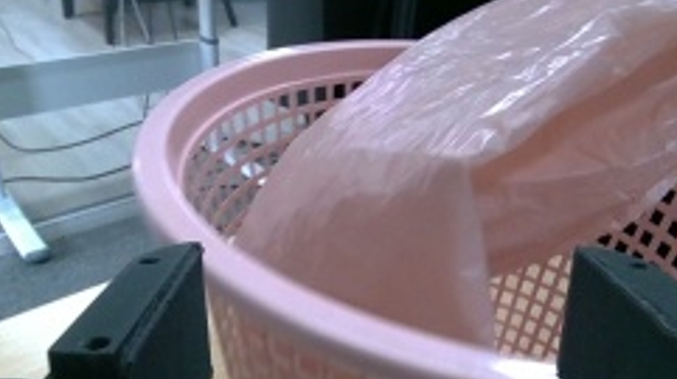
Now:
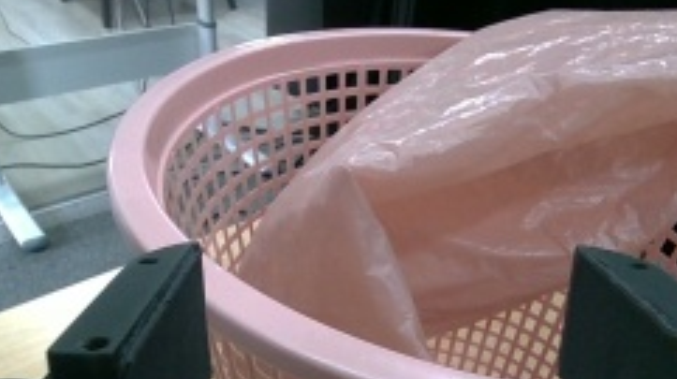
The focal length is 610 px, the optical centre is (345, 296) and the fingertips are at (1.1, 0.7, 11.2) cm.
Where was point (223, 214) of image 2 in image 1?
[225, 228]
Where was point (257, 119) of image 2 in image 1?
[252, 133]
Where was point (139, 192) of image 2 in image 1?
[165, 191]
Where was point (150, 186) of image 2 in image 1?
[174, 187]
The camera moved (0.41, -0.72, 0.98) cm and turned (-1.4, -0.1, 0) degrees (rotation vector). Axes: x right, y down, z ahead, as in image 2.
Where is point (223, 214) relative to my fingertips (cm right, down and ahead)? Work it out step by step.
In image 1: (225, 228)
Lens distortion: small
Corrected for the turn = (225, 228) rotated by (1.4, 0.1, 0) degrees = (226, 213)
Parallax in x = 226 - 223 = 3 px, too small to triangulate
Depth by eye ~ 27.9 cm
Right of the camera = (x - centre x) * depth / focal length = (223 - 345) * 27.9 / 610 = -5.6 cm
Down from the camera = (y - centre y) * depth / focal length = (214 - 296) * 27.9 / 610 = -3.8 cm
Offset = (right, down, depth) - fingertips = (-5.6, -3.8, 27.9) - (1.1, 0.7, 11.2) = (-6.7, -4.5, 16.7) cm
Would closing now pinch that exact spot? no
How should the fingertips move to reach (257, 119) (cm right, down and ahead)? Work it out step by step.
In image 1: (252, 133)
Lens distortion: small
Corrected for the turn = (252, 133) rotated by (1.4, 0.1, 0) degrees = (252, 117)
Parallax in x = 252 - 257 = -5 px, too small to triangulate
Depth by eye ~ 28.1 cm
Right of the camera = (x - centre x) * depth / focal length = (257 - 345) * 28.1 / 610 = -4.1 cm
Down from the camera = (y - centre y) * depth / focal length = (119 - 296) * 28.1 / 610 = -8.2 cm
Offset = (right, down, depth) - fingertips = (-4.1, -8.2, 28.1) - (1.1, 0.7, 11.2) = (-5.2, -8.9, 16.9) cm
Would closing now pinch that exact spot? no
